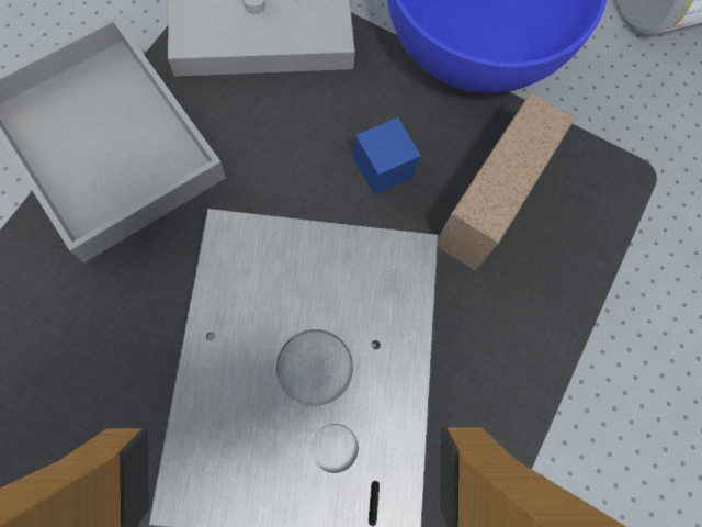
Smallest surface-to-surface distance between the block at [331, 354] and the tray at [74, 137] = 2.5 centimetres
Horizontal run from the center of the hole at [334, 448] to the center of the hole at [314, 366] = 4.2 centimetres
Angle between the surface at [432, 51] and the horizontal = 88 deg
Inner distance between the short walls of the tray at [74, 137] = 11.8 centimetres
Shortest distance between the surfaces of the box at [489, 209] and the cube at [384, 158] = 3.5 centimetres
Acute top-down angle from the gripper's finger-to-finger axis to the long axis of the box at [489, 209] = 57 deg
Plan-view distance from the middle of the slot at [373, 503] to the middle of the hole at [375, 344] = 7.9 centimetres
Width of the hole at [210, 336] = 0.5 centimetres
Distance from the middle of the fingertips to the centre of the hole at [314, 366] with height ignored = 4.9 centimetres
